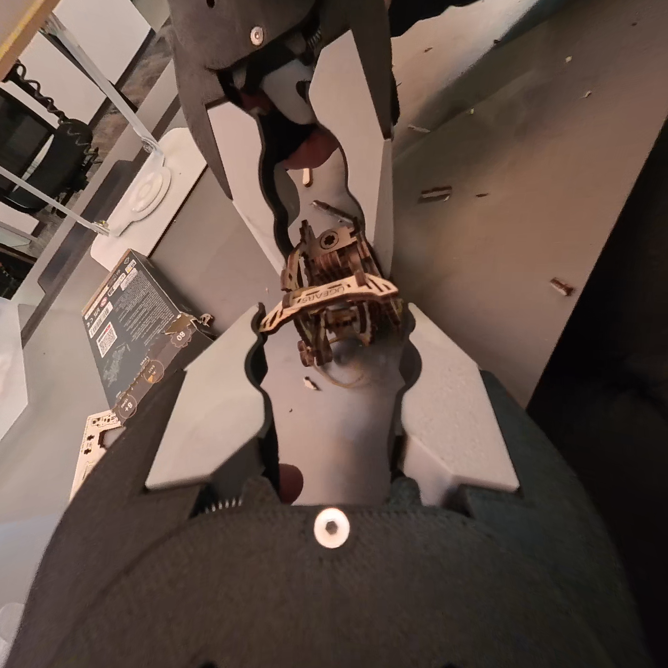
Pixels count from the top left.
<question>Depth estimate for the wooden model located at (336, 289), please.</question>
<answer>around 11.8 cm</answer>
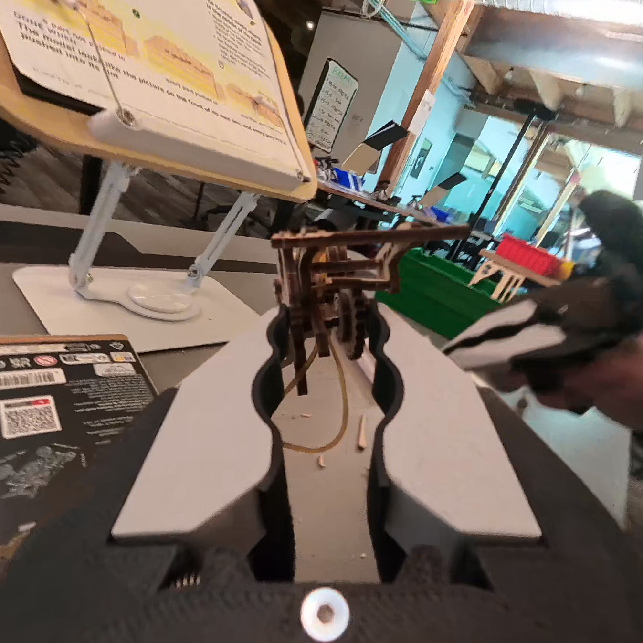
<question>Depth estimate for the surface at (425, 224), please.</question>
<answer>around 11.9 cm</answer>
